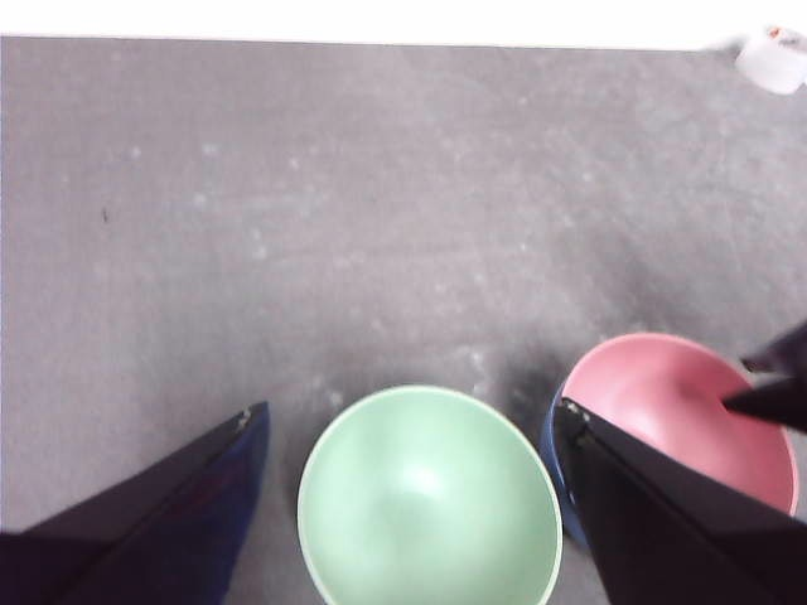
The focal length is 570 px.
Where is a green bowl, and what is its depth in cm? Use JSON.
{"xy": [426, 503], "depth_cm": 38.7}
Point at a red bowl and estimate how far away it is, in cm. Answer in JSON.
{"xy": [657, 385], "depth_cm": 42.5}
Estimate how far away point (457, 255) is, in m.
0.56
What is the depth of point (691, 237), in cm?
65.2
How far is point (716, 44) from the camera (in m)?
1.00
